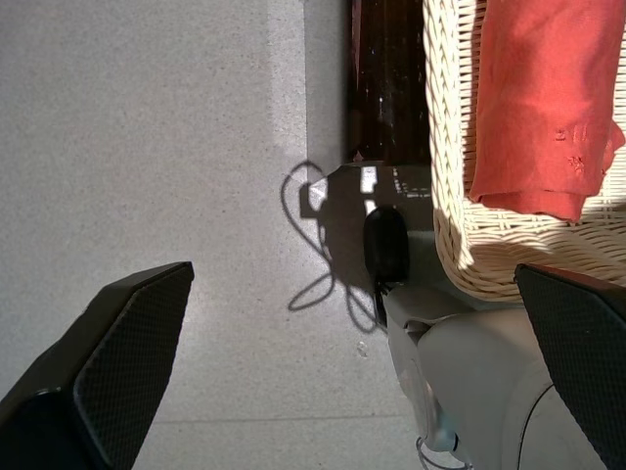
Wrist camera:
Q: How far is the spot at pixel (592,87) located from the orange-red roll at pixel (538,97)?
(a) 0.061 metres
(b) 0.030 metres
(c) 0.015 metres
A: (b)
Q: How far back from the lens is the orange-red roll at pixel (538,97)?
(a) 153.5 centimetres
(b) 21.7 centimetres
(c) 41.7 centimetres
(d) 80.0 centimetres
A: (b)
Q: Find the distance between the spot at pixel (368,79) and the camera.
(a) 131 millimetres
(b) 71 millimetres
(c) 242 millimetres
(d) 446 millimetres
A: (c)
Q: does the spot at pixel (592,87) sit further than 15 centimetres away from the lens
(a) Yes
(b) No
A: (a)
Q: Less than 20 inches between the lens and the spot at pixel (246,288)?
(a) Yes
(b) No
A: (b)
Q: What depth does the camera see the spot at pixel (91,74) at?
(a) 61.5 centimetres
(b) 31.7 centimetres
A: (a)
